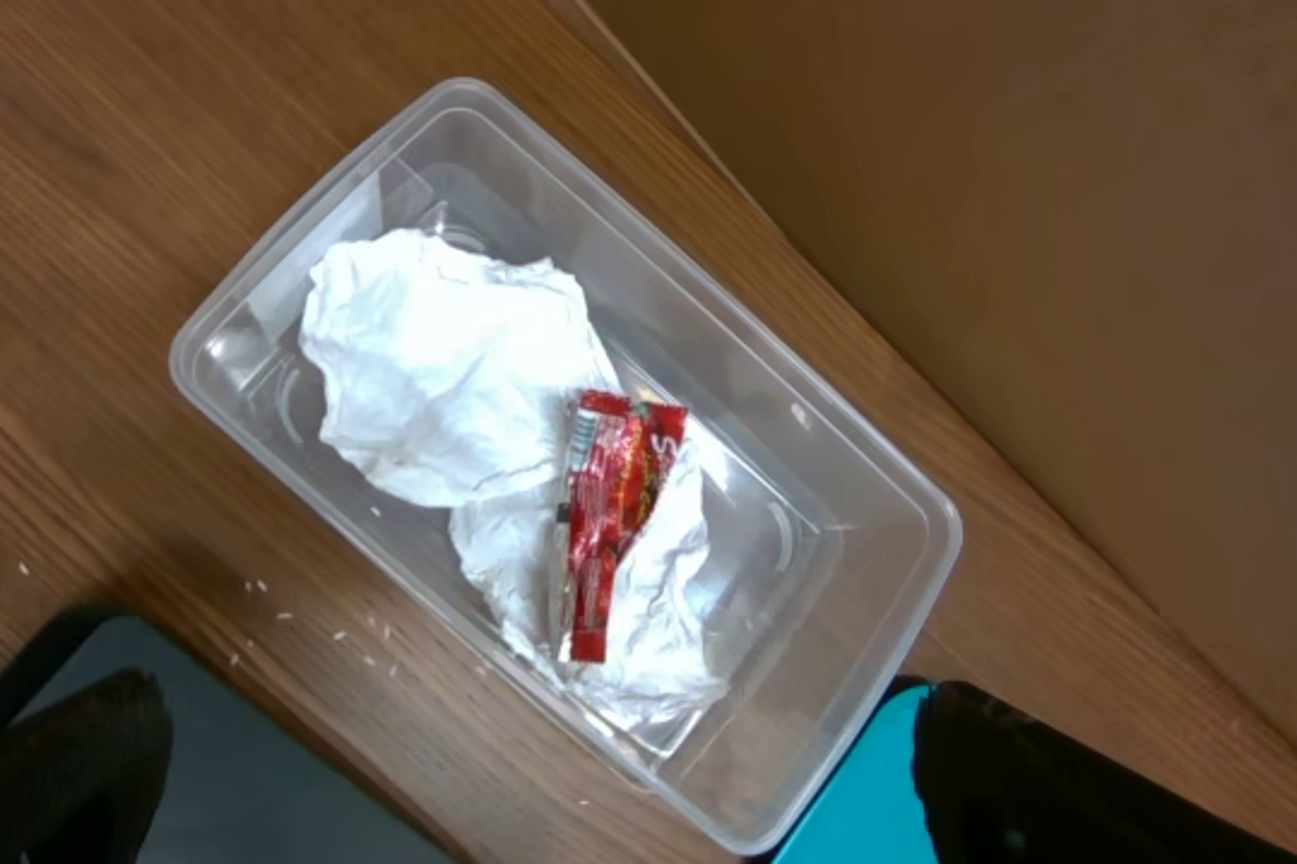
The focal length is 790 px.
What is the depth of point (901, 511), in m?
0.375
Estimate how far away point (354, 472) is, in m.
0.401
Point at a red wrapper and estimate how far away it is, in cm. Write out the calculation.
Location: (626, 434)
Opposite edges: (583, 659), (633, 402)
Span in the image = sqrt((633 - 583)^2 + (659 - 402)^2) = 262 px
True span: about 13.2 cm
Depth = focal length * true span / span in the image = 790 * 13.2 / 262 = 39.8 cm
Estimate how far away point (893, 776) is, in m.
0.444
